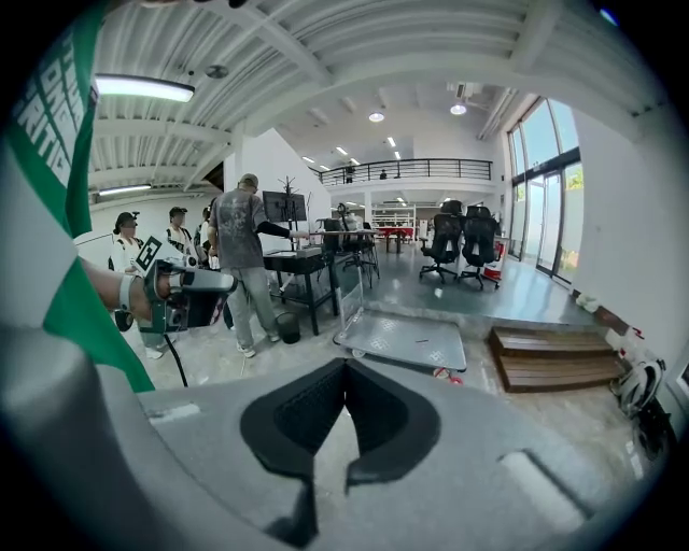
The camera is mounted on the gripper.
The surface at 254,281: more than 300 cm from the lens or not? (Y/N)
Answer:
N
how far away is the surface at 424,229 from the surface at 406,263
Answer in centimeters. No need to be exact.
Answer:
Just about 492 cm.
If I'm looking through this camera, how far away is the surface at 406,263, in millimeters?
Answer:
About 3422 mm from the camera.
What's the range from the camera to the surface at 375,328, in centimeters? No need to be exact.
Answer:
The camera is 150 cm from the surface at 375,328.
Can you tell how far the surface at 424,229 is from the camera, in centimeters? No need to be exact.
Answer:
Estimated at 715 cm.
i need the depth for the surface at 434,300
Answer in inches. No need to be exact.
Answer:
That's 68 in.
